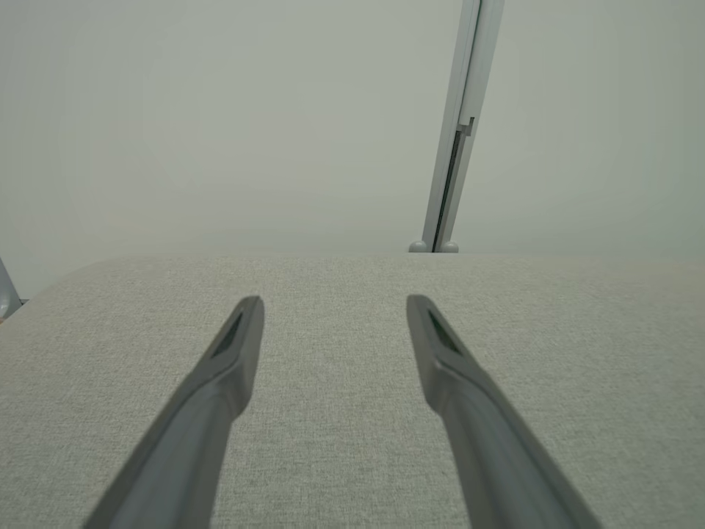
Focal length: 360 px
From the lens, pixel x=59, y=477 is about 19 centimetres away.
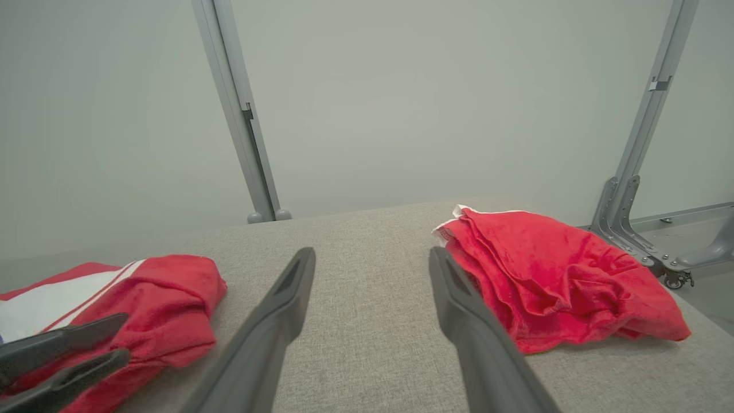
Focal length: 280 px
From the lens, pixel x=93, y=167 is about 64 centimetres away.
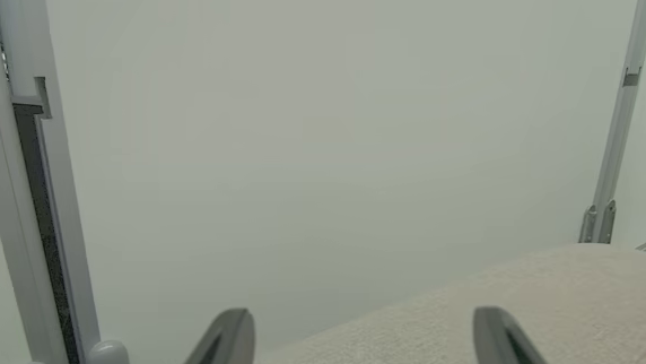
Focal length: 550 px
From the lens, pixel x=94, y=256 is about 56 centimetres away.
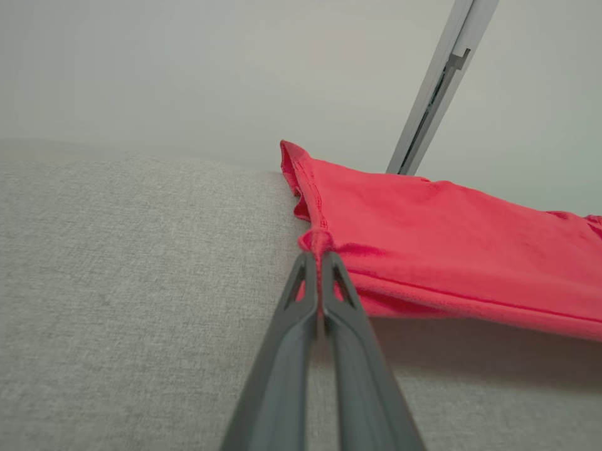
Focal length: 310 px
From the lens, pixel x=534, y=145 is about 62 centimetres away.
